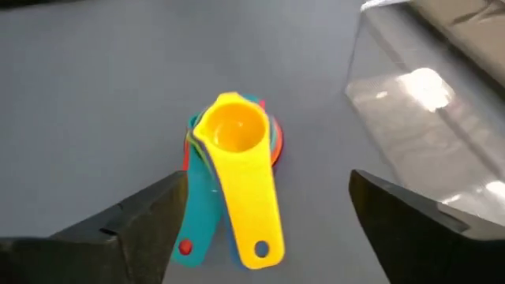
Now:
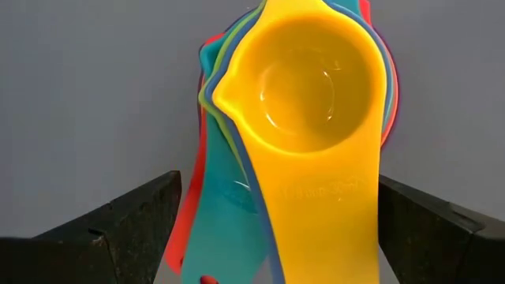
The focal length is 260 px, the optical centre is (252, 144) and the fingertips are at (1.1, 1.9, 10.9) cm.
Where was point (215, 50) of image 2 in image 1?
[194, 118]
